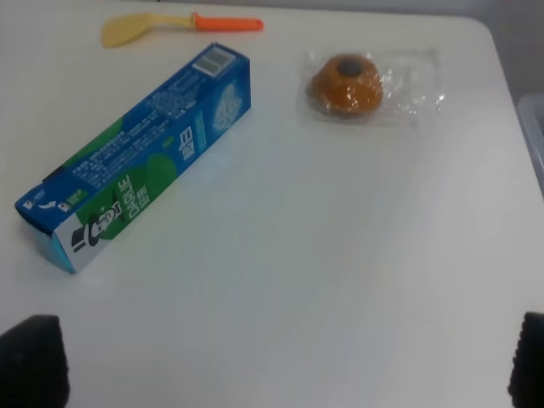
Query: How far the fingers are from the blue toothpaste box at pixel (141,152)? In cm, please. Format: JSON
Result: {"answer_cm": 34}
